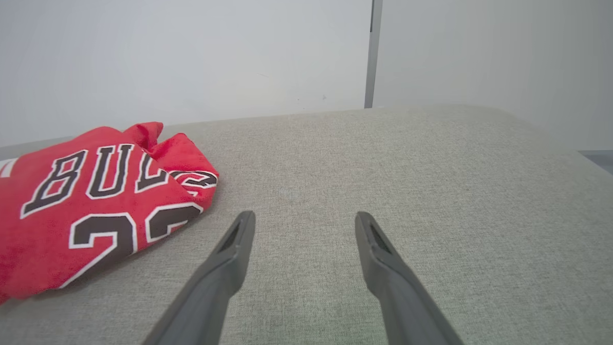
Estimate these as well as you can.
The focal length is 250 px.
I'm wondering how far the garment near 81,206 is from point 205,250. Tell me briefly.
About 3.6 in, straight-line.
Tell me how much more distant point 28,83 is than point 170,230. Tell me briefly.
Something like 15.6 in.
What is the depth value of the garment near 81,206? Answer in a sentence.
It's roughly 6.8 in from the lens.
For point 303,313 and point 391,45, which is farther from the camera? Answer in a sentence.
Point 391,45 is deeper.
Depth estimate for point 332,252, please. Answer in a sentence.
Point 332,252 sits about 7.5 in away.
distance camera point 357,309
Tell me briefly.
Looks like 6.2 in.
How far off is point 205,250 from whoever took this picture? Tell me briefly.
Depth: 7.7 in.
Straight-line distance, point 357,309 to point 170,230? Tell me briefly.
Around 5.8 in.
